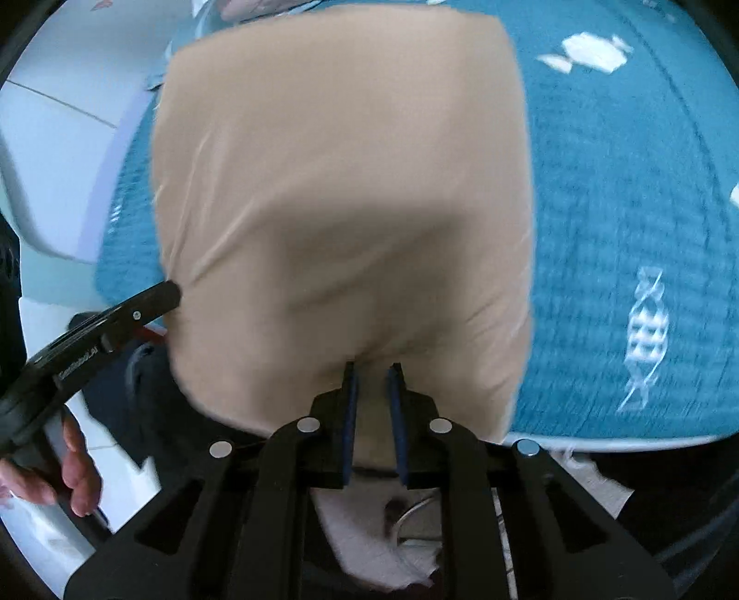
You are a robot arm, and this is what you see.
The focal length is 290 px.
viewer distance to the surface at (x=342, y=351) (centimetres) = 15.8
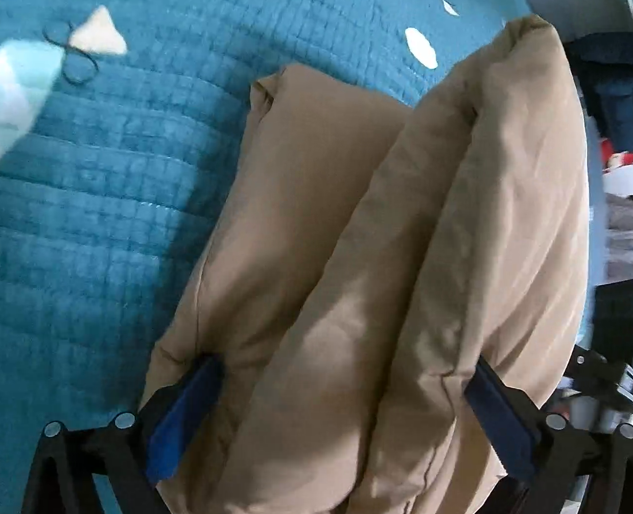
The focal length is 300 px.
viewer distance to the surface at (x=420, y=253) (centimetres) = 10.4
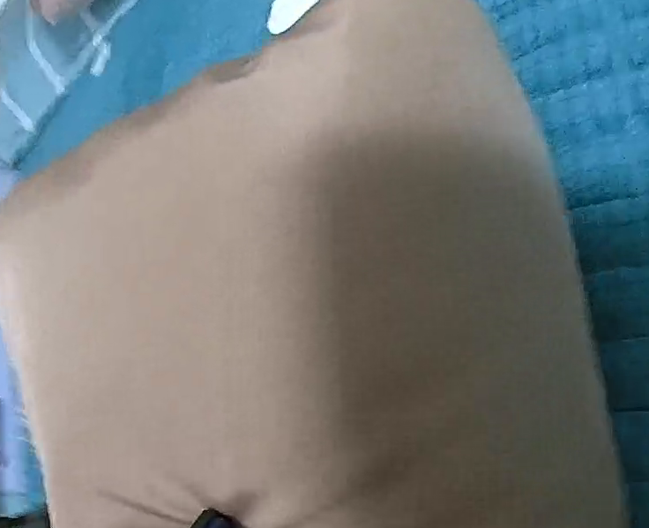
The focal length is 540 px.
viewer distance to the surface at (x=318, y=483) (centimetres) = 9.0
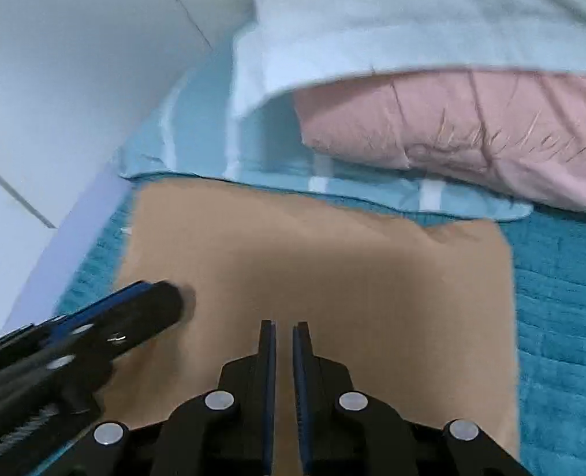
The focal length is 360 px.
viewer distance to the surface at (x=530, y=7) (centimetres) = 17.8
